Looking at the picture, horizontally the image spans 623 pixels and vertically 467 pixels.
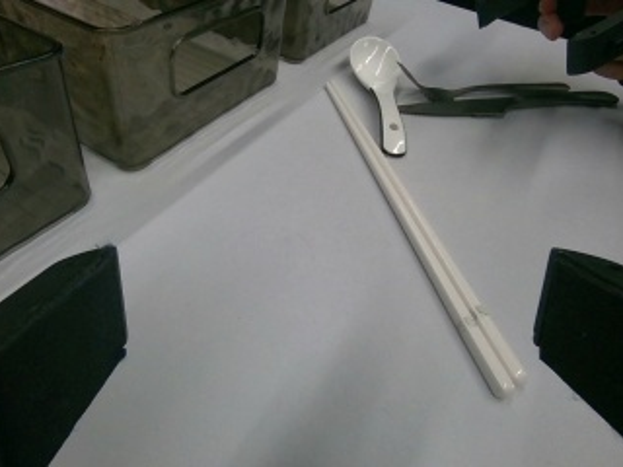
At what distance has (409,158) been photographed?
0.281 m

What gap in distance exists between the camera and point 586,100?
380 mm

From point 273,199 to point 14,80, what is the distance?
12.7 cm

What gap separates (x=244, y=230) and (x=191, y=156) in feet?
0.217

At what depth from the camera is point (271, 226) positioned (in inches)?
8.59

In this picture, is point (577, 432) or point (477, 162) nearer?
point (577, 432)

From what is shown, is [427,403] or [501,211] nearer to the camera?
[427,403]

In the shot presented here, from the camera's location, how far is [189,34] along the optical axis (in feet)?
0.692

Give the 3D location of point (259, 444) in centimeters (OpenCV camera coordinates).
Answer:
(-1.8, 7.4, 14.6)

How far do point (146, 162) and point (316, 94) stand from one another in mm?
146

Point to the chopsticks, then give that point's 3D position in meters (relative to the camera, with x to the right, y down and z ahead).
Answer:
(425, 234), at (0.061, 0.001, 0.231)

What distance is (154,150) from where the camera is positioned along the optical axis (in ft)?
0.758

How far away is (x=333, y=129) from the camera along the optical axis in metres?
0.291

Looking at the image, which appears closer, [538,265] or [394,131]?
[538,265]

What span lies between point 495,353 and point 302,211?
4.53 inches

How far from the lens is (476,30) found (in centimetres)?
46.8

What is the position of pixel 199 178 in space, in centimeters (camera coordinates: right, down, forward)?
(-6.3, -3.1, 23.5)

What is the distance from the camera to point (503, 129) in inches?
12.93
